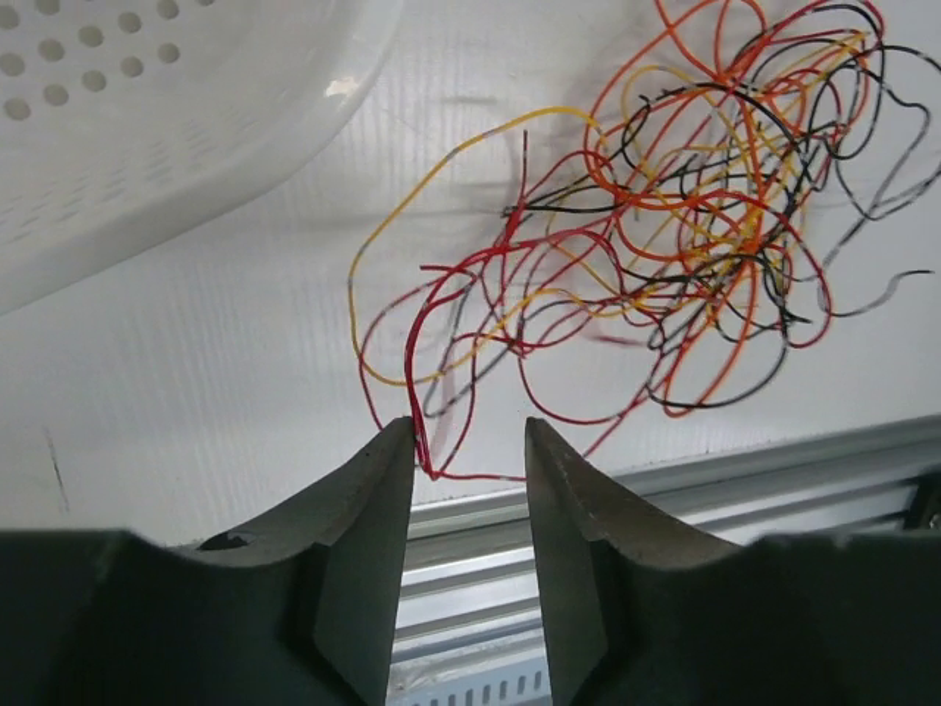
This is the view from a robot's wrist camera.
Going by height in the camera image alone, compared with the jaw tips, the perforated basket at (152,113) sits higher.
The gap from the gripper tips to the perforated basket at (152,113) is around 14.6 centimetres.
